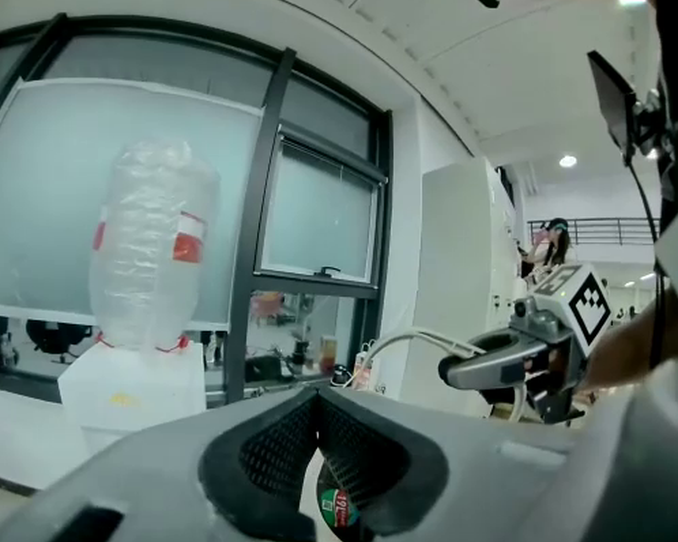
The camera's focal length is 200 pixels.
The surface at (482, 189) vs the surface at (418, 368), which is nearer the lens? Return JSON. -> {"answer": "surface at (482, 189)"}
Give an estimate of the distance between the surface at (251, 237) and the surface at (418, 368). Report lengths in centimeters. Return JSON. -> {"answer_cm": 117.8}
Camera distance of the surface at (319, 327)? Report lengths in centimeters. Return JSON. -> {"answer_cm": 144.1}
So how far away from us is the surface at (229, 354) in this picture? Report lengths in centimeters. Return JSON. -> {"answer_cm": 81.2}
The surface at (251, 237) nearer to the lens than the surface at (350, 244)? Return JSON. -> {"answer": true}
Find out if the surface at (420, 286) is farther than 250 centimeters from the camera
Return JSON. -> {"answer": false}
